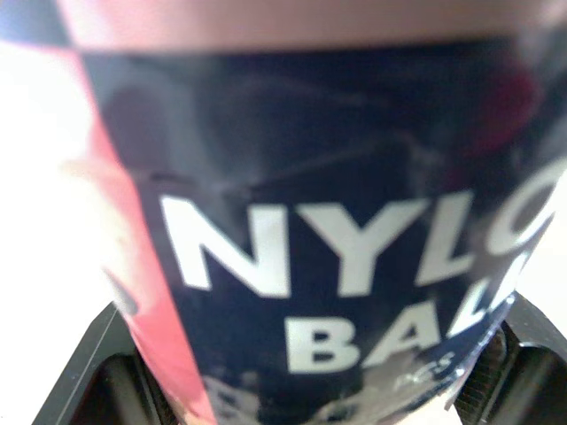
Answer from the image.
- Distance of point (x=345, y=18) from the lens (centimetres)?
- 3.2 cm
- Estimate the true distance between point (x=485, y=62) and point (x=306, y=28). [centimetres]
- 1.9 cm
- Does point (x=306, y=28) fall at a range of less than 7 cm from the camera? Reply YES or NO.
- YES
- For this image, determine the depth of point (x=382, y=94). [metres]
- 0.036 m
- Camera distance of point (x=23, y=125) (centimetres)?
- 4.4 cm
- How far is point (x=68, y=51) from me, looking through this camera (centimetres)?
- 3.6 cm
